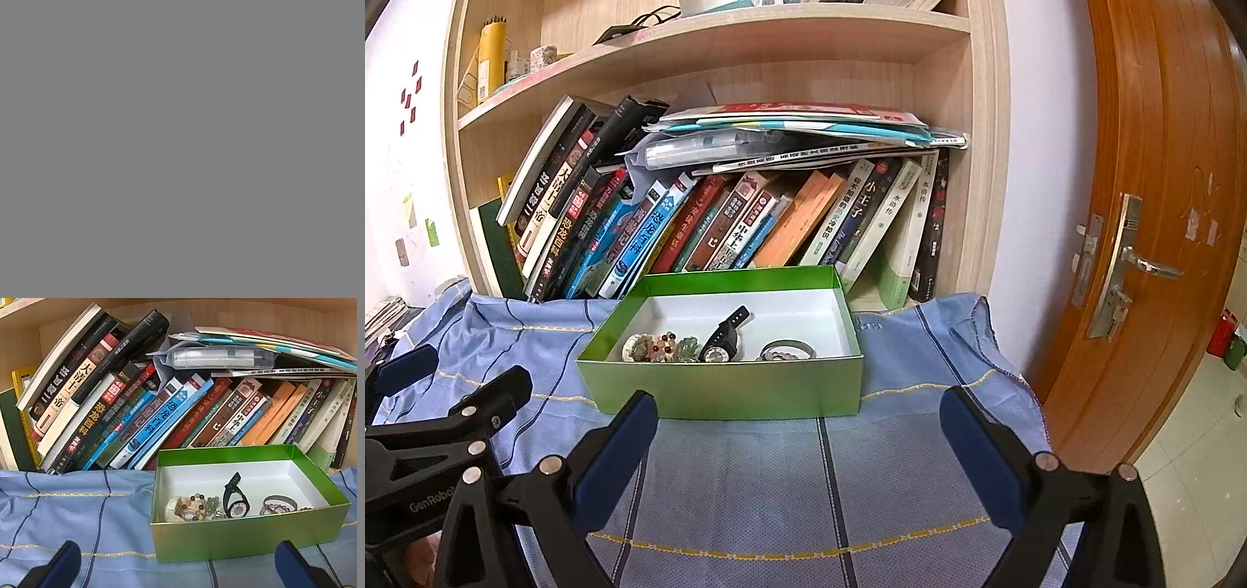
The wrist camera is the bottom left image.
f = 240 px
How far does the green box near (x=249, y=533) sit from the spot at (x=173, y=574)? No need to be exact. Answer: 11 cm
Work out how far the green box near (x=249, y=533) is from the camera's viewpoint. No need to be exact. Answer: Estimated at 27 cm.
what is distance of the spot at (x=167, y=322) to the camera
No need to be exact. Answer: It's roughly 40 cm from the lens.
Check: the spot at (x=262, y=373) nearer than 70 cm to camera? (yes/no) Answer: Yes.
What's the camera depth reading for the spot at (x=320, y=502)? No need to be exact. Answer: 35 cm or so.
